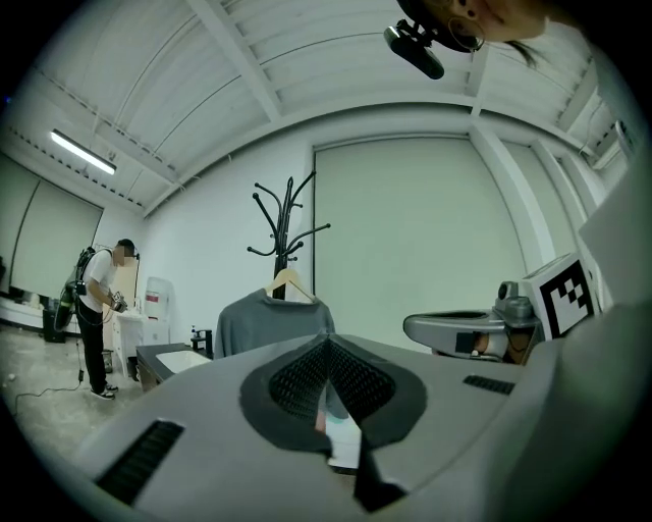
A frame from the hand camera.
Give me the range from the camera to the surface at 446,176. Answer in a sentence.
Along the camera's viewing axis, the surface at 446,176 is 95.9 centimeters out.

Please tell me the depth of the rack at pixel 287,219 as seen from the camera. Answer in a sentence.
The z-distance from the camera to the rack at pixel 287,219 is 64.5 centimeters.

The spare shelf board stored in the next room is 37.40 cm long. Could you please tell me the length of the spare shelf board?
37.40 cm

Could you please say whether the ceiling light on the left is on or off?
It is on.

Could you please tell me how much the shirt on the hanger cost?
Sorry, the photo can't show that.

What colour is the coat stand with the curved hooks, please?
Black

